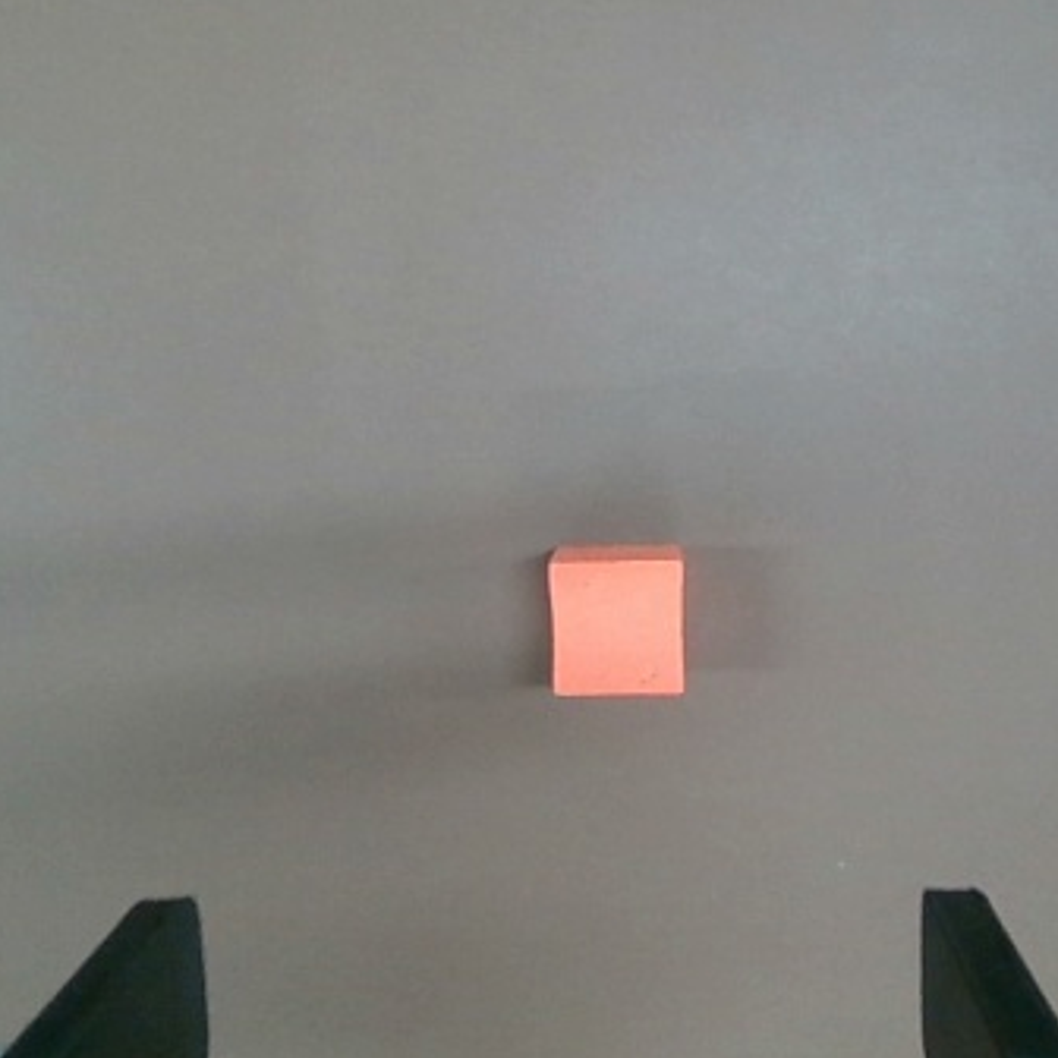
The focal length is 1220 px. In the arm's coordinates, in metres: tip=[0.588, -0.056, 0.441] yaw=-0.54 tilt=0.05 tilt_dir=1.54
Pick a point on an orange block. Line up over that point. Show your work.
Orange block: pixel (618, 593)
Spot straight below the gripper: (637, 525)
Error right in the image: about -0.008 m
Error up in the image: about -0.024 m
Image right, in the arm's axes = (cos(yaw), sin(yaw)) = (cos(-0.54), sin(-0.54)) = (0.858, -0.514)
Image up, in the arm's axes = (-sin(yaw), cos(yaw)) = (0.514, 0.858)
Move = error right * image right + error up * image up = -0.008 * (0.858, -0.514) + (-0.024) * (0.514, 0.858) = (-0.019, -0.016) m
Goal = tip + move = (0.588, -0.056) + (-0.019, -0.016) = (0.569, -0.072) m
Distance to move = sqrt((-0.019)^2 + (-0.016)^2) = 0.025 m
Already lined up (within 0.02 m)? 0.025 >= 0.02, so no
